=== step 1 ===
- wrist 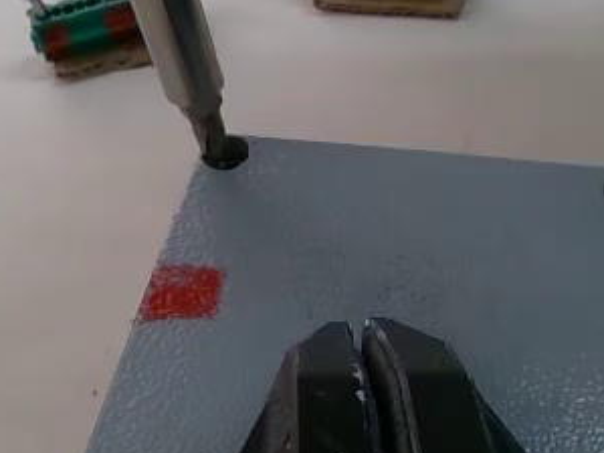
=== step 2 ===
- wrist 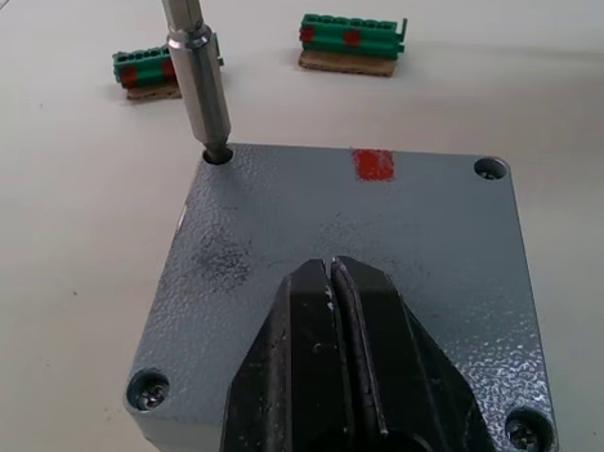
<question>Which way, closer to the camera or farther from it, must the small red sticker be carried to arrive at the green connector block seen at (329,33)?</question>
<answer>farther</answer>
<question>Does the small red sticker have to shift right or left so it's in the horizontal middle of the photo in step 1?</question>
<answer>right</answer>
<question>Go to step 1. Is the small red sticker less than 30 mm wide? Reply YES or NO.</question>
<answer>YES</answer>
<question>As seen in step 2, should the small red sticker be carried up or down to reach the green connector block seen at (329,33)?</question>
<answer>up</answer>
